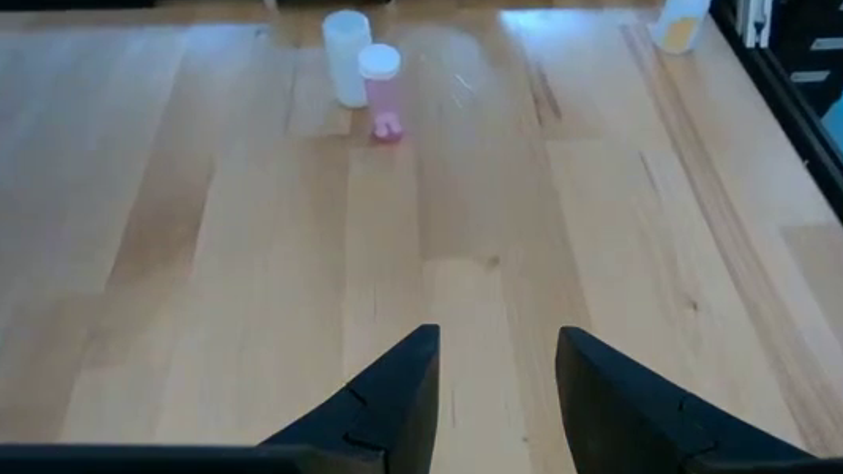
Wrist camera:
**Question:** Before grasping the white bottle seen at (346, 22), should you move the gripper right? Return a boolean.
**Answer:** False

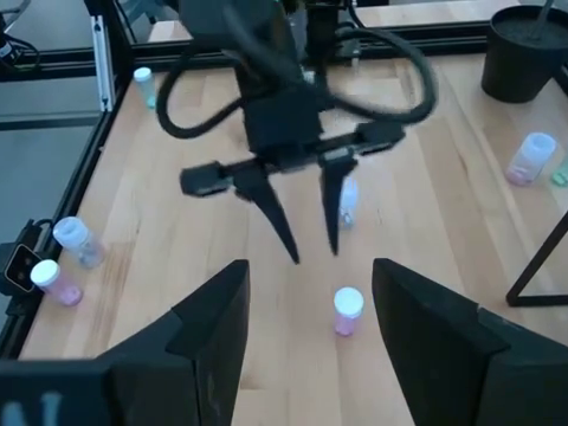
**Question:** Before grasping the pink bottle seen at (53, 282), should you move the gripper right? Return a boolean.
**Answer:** False

